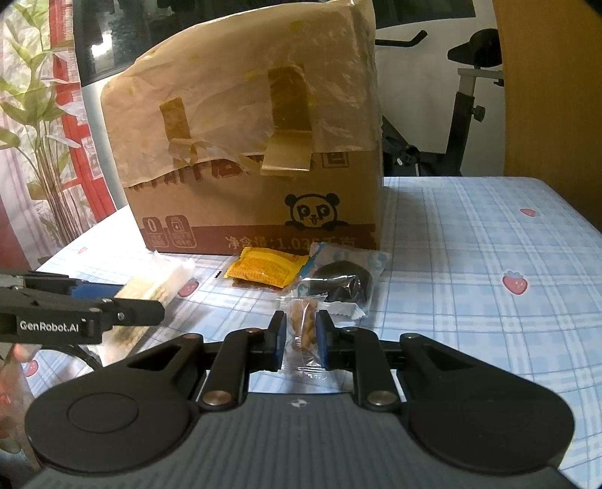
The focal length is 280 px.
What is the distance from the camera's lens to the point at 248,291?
0.233m

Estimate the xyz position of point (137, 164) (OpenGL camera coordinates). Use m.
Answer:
(-0.172, 0.090, -0.259)

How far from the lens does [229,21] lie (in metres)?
0.156

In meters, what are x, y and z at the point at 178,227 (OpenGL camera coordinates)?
(-0.131, 0.023, -0.291)

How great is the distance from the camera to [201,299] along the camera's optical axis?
23.6 centimetres

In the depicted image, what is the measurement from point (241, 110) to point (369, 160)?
0.347 ft

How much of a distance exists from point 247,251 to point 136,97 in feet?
0.635

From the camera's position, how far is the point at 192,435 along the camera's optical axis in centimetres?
4.3

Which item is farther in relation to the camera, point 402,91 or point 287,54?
point 402,91

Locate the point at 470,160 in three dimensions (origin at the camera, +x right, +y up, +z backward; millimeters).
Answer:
(684, 344, -911)

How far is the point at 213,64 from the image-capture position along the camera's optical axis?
18.0 cm

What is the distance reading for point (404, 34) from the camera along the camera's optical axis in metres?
0.920

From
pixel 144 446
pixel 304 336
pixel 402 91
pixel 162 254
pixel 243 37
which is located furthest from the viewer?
pixel 402 91

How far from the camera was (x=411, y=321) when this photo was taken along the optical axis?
171 millimetres

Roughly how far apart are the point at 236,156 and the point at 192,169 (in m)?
0.051

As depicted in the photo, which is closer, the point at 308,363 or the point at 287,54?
the point at 308,363

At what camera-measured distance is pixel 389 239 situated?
0.265m

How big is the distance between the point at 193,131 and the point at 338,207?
0.466 ft

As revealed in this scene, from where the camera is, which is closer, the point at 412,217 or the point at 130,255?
the point at 412,217

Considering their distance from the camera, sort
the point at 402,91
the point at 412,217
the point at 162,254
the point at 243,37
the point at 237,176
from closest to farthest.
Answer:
the point at 243,37, the point at 237,176, the point at 412,217, the point at 162,254, the point at 402,91

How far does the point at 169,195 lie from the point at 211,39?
0.163 meters

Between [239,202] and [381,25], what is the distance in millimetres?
1494

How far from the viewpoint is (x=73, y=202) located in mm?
621
